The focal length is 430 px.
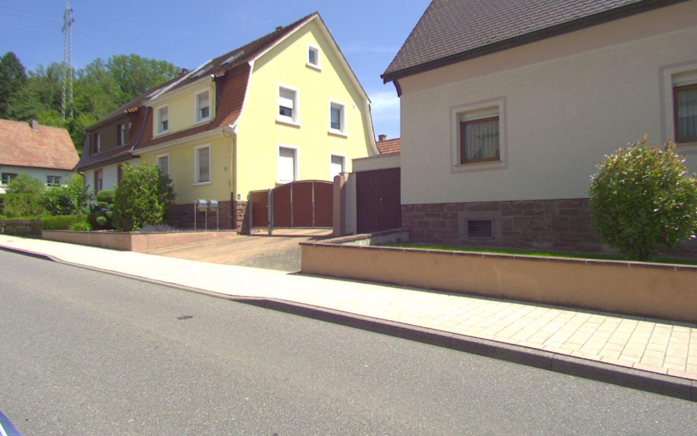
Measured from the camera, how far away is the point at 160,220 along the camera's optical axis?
57.8 ft

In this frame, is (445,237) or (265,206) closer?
(445,237)

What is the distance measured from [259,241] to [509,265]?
1028 centimetres

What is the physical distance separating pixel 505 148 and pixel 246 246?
829 centimetres

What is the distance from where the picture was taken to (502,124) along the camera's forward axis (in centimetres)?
1007

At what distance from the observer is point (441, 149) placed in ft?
36.3

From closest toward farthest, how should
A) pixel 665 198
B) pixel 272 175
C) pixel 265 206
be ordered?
pixel 665 198
pixel 265 206
pixel 272 175

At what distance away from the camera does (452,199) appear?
10.9m

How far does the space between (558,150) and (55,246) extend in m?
17.1

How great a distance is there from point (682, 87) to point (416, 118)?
557 cm

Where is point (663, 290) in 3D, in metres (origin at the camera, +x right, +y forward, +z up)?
(3.68, 5.20, -0.82)

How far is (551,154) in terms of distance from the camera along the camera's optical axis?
30.9 ft

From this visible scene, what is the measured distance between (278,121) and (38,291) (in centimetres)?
1211

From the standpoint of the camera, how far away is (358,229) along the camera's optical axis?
45.1 feet

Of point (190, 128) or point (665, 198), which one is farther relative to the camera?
point (190, 128)

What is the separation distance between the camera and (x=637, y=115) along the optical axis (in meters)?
8.40

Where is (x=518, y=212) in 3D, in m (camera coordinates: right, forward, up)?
(3.81, 9.87, 0.12)

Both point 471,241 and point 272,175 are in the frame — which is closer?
point 471,241

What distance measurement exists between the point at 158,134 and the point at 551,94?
1837 cm

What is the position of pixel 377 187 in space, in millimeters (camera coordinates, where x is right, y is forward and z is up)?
(879, 13216, 894)

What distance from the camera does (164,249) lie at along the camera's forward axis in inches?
568

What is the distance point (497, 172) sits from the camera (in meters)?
10.2

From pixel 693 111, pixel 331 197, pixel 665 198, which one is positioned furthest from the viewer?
pixel 331 197
